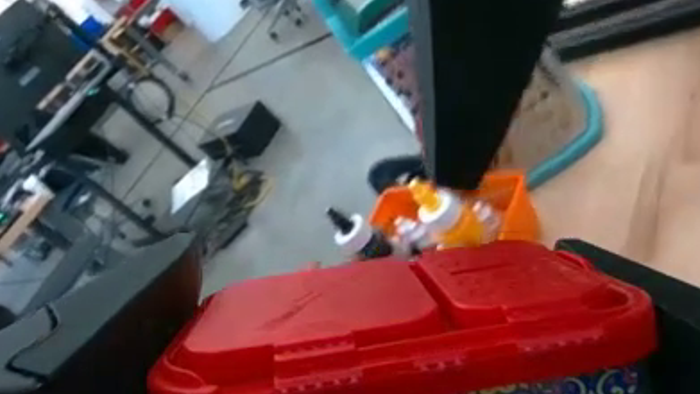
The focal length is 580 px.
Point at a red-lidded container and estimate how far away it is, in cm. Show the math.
Position in the image: (448, 362)
Endpoints: (162, 358), (643, 358)
Span in the image = 643 − 162 = 481 px
True span ≈ 5.9 cm
Depth = focal length × true span ÷ span in the image = 580 × 5.9 ÷ 481 = 7.1 cm
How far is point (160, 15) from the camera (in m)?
5.932
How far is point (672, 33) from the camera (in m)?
0.507
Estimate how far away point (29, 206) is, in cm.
283.0
